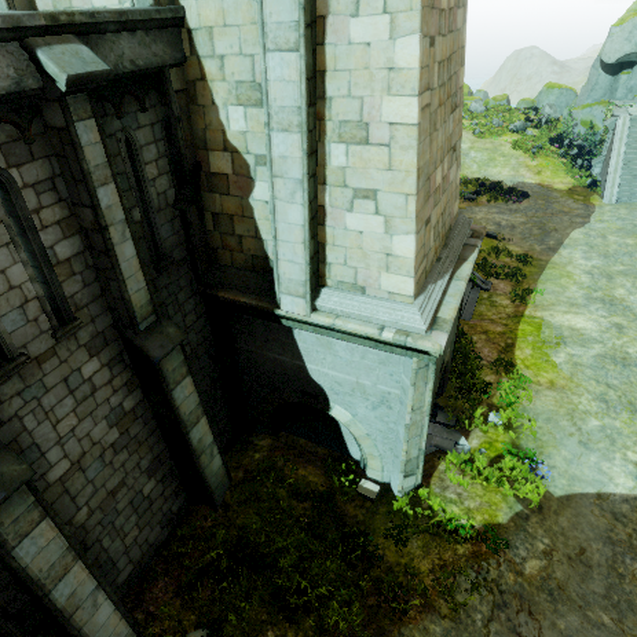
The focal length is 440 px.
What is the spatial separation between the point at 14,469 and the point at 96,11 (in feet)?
20.7

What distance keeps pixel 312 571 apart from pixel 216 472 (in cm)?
291

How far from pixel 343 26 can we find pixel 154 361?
6.17 metres

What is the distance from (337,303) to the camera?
8454 millimetres

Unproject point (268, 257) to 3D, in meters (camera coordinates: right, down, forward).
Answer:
(-1.03, -1.28, 8.99)

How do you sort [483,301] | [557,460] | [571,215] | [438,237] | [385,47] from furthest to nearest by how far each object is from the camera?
1. [571,215]
2. [483,301]
3. [557,460]
4. [438,237]
5. [385,47]

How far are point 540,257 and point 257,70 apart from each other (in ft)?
57.8

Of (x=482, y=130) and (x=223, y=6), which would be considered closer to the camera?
(x=223, y=6)

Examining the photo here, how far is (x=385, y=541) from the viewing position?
1000 centimetres

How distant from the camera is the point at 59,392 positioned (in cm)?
713

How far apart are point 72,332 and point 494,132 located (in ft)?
117

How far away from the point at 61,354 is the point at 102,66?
433 cm

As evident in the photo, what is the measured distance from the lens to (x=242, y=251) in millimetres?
9195

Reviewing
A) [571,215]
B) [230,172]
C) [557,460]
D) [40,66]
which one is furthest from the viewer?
[571,215]

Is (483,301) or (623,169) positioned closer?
(483,301)

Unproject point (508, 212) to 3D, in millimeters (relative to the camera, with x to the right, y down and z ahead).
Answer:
(10753, -6103, 24863)

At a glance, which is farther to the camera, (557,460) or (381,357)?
(557,460)

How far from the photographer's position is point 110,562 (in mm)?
8800

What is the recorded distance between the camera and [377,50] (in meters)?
6.23

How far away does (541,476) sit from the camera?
1126 cm

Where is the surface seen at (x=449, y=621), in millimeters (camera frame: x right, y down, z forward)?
(2523, 5824, 8886)

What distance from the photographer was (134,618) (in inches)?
355

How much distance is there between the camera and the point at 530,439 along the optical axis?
40.3 ft
